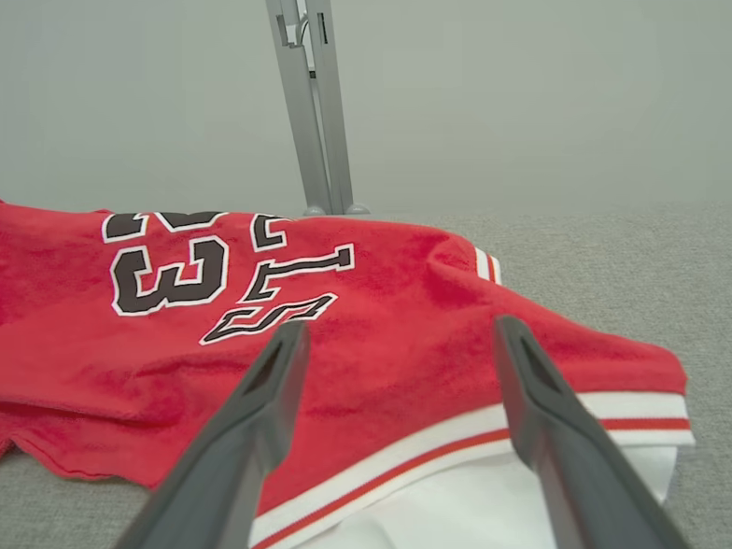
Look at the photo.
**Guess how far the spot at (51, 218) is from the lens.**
11.8 in

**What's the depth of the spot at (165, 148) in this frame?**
28.0 in

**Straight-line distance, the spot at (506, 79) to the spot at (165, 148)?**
19.7 in

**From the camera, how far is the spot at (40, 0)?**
24.3 in

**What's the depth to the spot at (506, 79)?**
24.1 in

